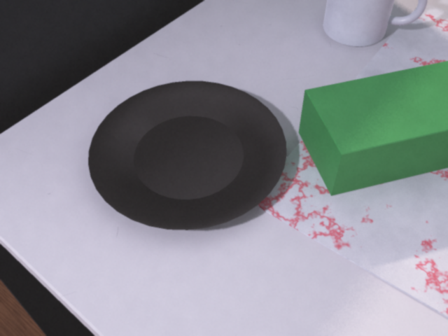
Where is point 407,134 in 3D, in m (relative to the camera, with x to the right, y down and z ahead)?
(0.159, -0.030, 0.424)

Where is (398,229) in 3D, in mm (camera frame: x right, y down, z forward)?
(155, 54, 434)

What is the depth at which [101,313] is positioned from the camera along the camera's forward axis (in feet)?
1.284

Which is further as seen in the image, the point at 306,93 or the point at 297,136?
the point at 297,136

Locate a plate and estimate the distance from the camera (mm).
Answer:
(187,155), 487 mm

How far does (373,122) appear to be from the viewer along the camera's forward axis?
43.4 cm

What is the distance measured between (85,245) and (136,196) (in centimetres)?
6.2

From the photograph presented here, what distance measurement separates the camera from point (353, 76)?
56.8cm

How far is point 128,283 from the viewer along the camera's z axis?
1.337 feet

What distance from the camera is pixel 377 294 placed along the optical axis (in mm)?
398

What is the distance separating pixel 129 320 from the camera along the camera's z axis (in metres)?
0.387

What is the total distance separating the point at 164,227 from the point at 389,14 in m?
0.381

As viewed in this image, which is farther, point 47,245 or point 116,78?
point 116,78

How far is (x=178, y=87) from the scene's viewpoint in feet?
1.753

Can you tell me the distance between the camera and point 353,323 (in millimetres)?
383

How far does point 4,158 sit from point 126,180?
0.137m

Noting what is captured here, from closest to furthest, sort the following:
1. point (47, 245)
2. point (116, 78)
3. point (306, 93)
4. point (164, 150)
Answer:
1. point (47, 245)
2. point (306, 93)
3. point (164, 150)
4. point (116, 78)

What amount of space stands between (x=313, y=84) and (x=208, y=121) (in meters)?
0.136
